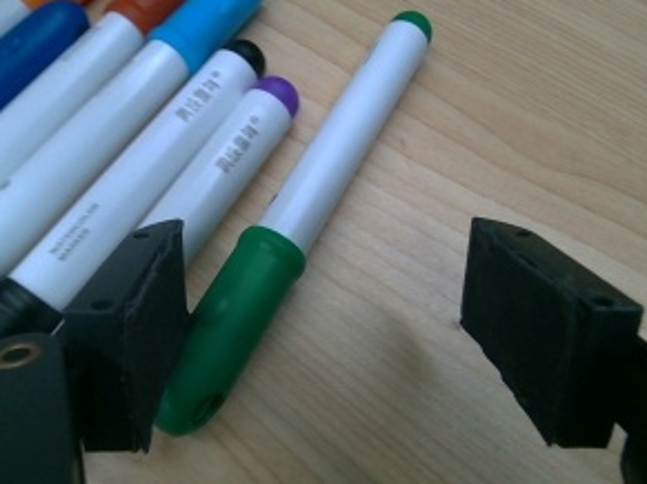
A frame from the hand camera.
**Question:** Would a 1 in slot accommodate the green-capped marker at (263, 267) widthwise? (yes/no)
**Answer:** Yes.

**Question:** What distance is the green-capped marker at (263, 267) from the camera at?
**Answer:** 0.108 m.

